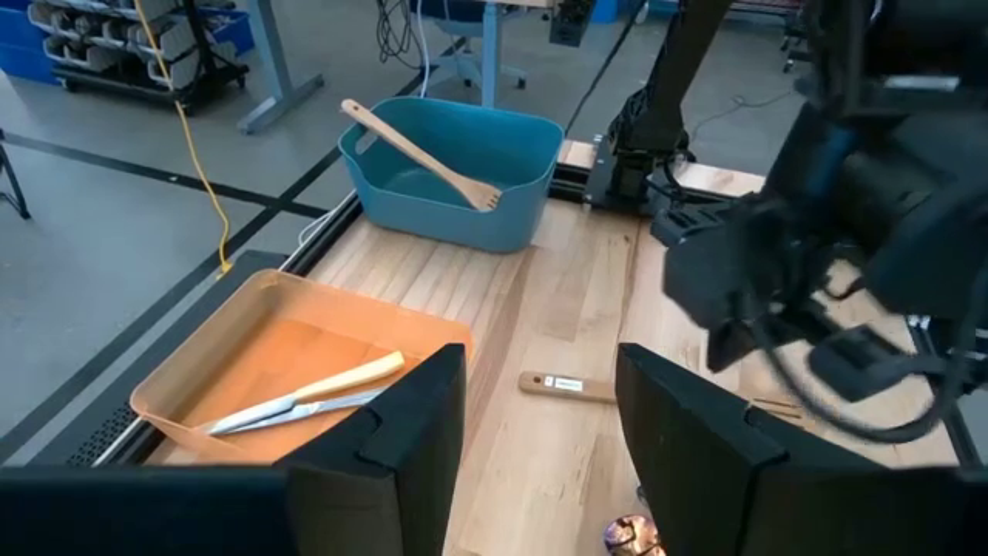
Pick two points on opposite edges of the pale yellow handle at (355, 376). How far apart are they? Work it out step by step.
True size ≈ 11.0 cm
Opposite edges: (297, 399), (404, 358)
Size in the image = √((404 − 297)² + (399 − 358)²) = 115 px
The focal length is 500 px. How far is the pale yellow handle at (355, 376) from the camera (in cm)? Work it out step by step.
Depth = focal length × true size / size in the image = 500 × 11.0 / 115 = 47.8 cm
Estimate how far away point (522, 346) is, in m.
0.560
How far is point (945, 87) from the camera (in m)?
0.229
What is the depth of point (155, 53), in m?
2.388
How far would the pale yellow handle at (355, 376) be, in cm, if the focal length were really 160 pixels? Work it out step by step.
Depth = focal length × true size / size in the image = 160 × 11.0 / 115 = 15.3 cm
